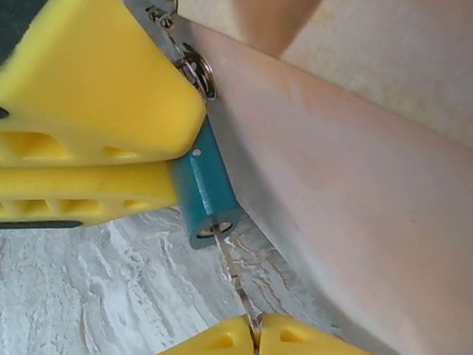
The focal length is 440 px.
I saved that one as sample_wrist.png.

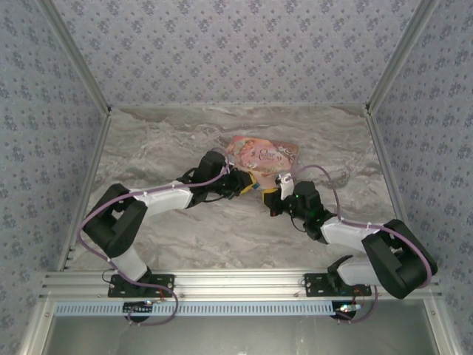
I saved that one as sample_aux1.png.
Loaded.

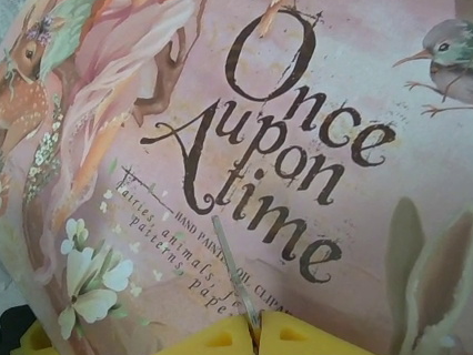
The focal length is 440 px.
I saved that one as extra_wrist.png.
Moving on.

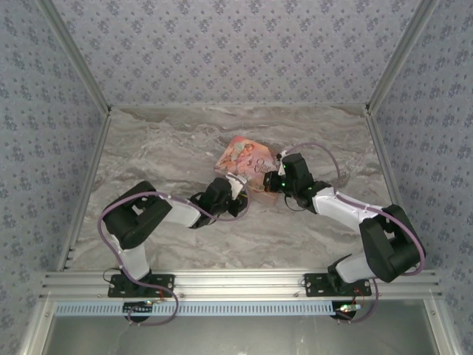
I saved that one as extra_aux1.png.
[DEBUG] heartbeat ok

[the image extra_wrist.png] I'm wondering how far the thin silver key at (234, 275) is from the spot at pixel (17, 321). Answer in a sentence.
My estimate is 10.9 cm.
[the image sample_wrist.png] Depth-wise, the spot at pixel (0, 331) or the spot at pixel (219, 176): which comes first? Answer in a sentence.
The closer one is the spot at pixel (219, 176).
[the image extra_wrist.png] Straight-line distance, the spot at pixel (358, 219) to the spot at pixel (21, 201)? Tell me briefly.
approx 12.1 cm
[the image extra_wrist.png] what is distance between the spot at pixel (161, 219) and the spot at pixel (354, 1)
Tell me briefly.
Around 7.4 cm, point to point.
